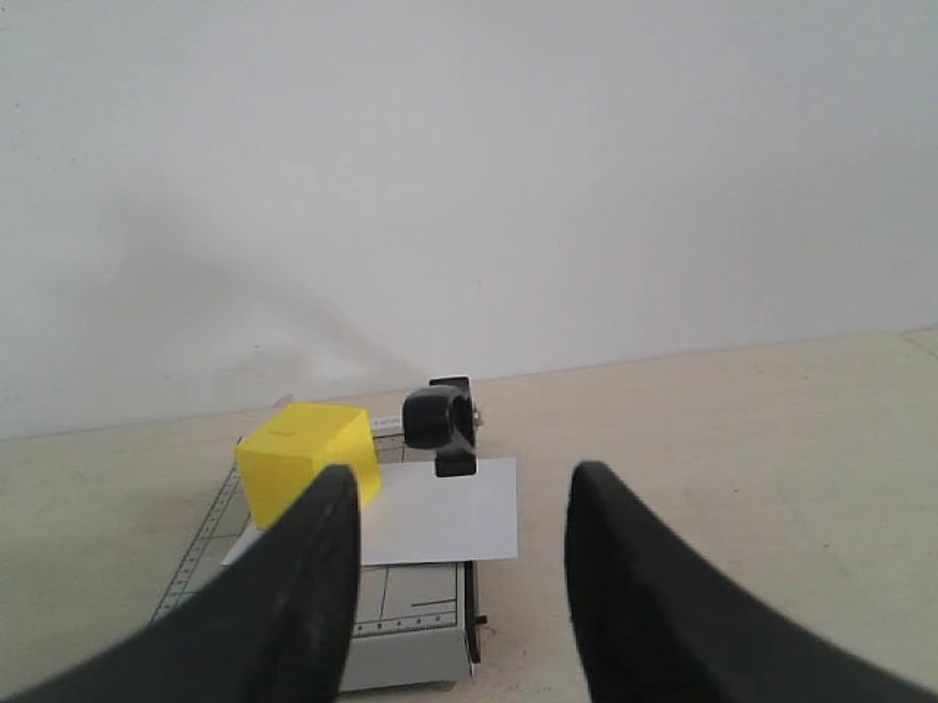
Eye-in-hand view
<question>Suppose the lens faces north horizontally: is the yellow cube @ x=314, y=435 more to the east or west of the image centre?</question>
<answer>west</answer>
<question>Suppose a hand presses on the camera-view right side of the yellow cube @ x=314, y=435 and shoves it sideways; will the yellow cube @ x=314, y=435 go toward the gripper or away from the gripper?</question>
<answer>away from the gripper</answer>
